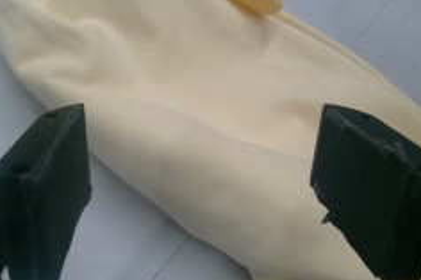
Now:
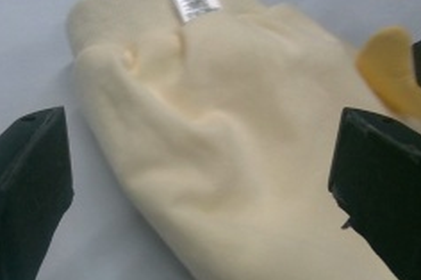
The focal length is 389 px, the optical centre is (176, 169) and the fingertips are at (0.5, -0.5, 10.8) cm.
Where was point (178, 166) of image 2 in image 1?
[58, 54]
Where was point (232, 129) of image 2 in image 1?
[104, 30]
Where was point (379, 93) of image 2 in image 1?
out of view
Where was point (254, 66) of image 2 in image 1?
out of view
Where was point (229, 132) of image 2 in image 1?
[101, 33]
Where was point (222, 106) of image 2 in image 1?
[94, 14]
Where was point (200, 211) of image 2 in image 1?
[75, 83]
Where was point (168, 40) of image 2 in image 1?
out of view
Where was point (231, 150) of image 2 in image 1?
[104, 45]
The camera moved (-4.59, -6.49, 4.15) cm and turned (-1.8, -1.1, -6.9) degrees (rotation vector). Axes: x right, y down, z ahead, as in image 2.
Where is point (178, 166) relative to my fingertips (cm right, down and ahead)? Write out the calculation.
In image 1: (58, 54)
Lens distortion: small
With the camera's turn undone = (58, 54) rotated by (1.8, 1.1, 6.9) degrees = (80, 28)
Shift in y = 28 - 166 = -138 px
Pixels from centre = 28 - 169 = -141 px
Depth = (focal length × move down - pixels from centre × move ahead) / shift = (389 × (-6.49) - (-141) × 4.15) / (-138) = (-2524.61 - (-585.15)) / (-138) = -1939.46 / (-138) = 14.1 cm
Right of the camera = (x - centre x) × depth / focal length = (178 - 176) × 14.1 / 389 = 0.1 cm
Down from the camera = (y - centre y) × depth / focal length = (166 - 169) × 14.1 / 389 = -0.1 cm
Offset = (right, down, depth) - fingertips = (0.1, -0.1, 14.1) - (0.5, -0.5, 10.8) = (-0.4, 0.4, 3.3) cm
Between the fingers? no
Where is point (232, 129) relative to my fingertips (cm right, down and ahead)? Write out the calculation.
In image 1: (104, 30)
Lens distortion: small
With the camera's turn undone = (104, 30) rotated by (1.8, 1.1, 6.9) degrees = (129, 9)
Shift in y = 9 - 129 = -120 px
Pixels from centre = 9 - 169 = -160 px
Depth = (focal length × move down - pixels from centre × move ahead) / shift = (389 × (-6.49) - (-160) × 4.15) / (-120) = (-2524.61 - (-664)) / (-120) = -1860.61 / (-120) = 15.5 cm
Right of the camera = (x - centre x) × depth / focal length = (232 - 176) × 15.5 / 389 = 2.2 cm
Down from the camera = (y - centre y) × depth / focal length = (129 - 169) × 15.5 / 389 = -1.6 cm
Offset = (right, down, depth) - fingertips = (2.2, -1.6, 15.5) - (0.5, -0.5, 10.8) = (1.7, -1.1, 4.7) cm
Between the fingers? no
